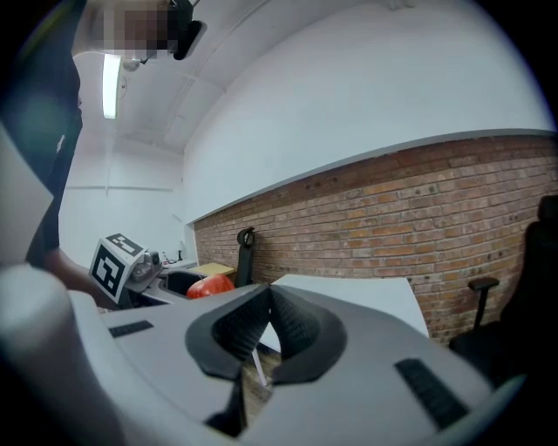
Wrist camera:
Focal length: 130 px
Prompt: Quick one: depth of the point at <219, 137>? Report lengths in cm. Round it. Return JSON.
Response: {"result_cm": 134}

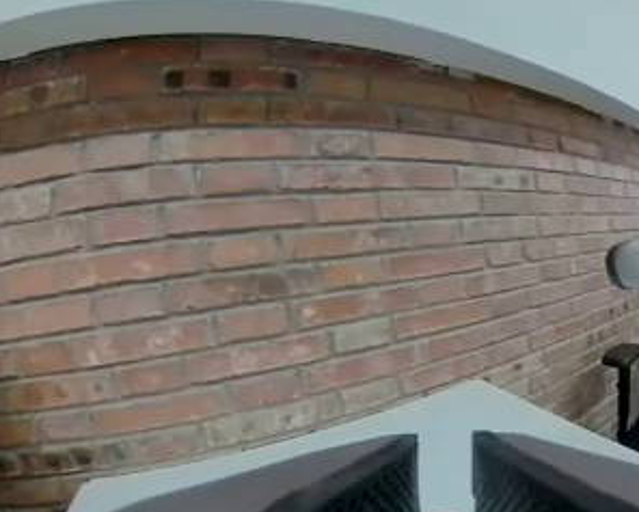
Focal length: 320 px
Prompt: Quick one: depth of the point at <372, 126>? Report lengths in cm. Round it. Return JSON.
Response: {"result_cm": 59}

